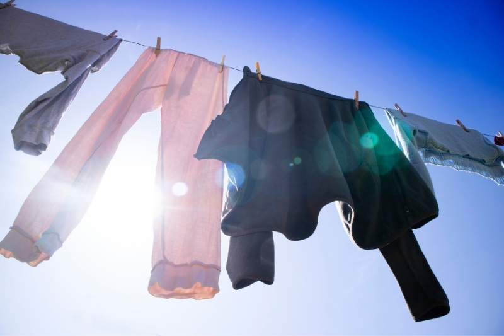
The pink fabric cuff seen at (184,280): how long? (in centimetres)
approx. 15.0 cm
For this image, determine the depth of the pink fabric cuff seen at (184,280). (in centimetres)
approx. 104.2 cm
